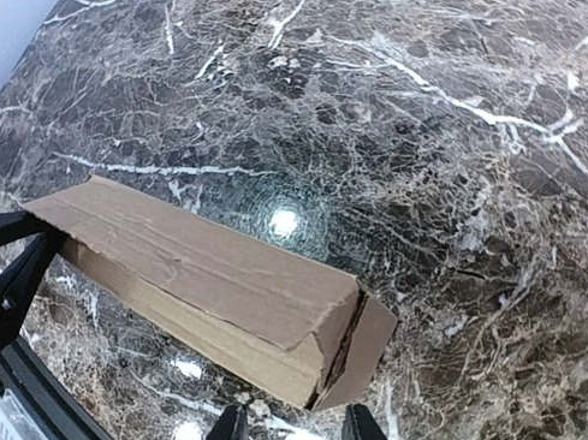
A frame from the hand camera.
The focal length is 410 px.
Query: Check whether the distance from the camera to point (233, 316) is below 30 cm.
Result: Yep.
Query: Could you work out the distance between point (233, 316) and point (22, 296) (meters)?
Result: 0.145 m.
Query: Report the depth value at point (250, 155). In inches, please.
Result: 11.7 in.
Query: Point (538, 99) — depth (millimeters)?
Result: 233 mm.
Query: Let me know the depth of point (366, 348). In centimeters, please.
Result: 16.3 cm.
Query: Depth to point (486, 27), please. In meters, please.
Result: 0.259 m.
